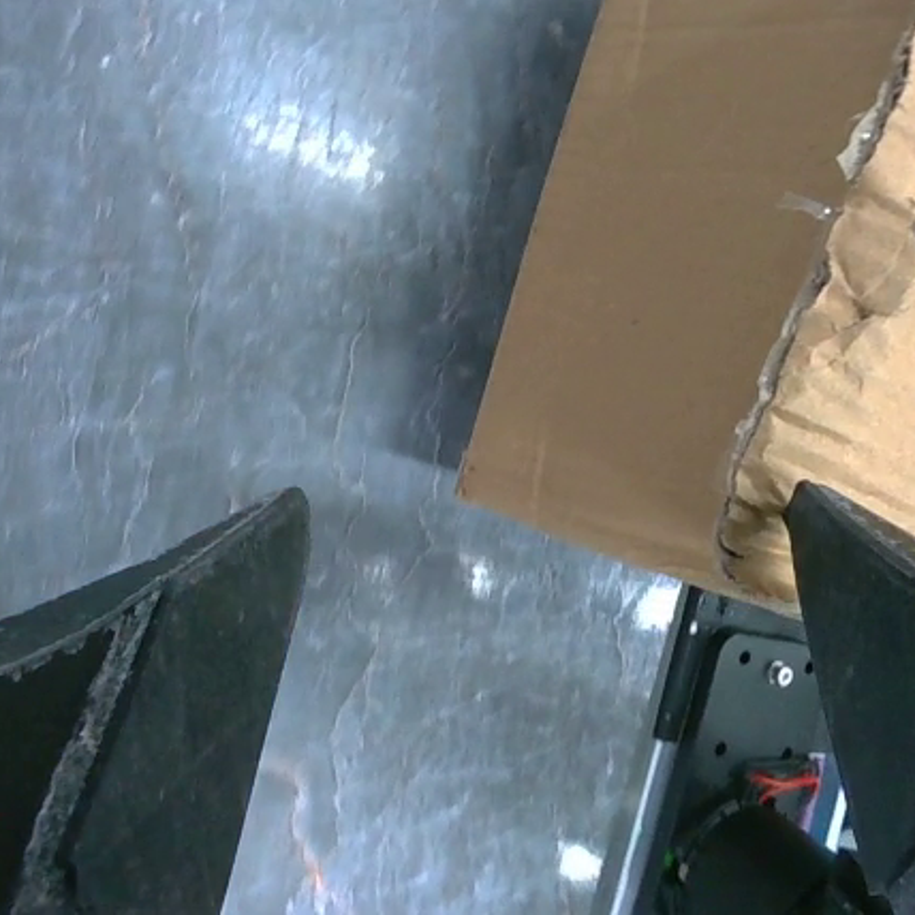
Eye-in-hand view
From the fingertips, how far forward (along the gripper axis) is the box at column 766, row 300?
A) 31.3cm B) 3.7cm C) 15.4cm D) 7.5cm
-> B)
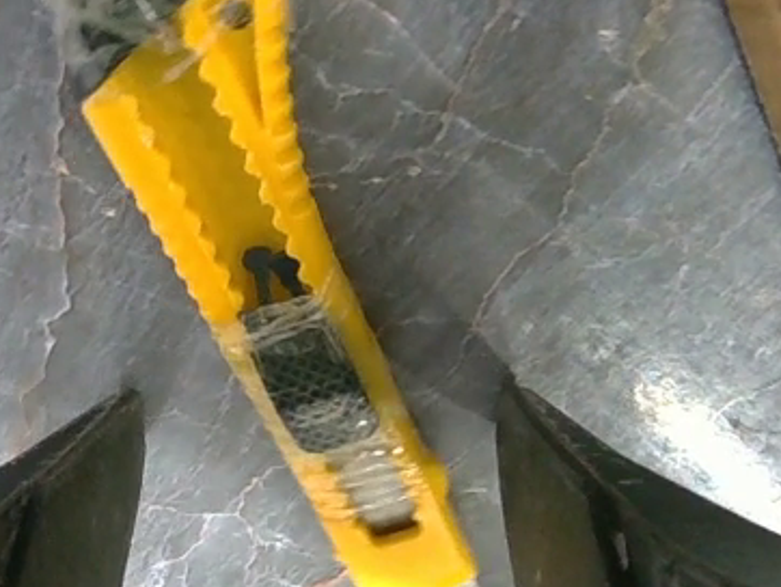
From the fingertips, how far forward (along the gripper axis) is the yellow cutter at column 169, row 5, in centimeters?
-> 1.6cm
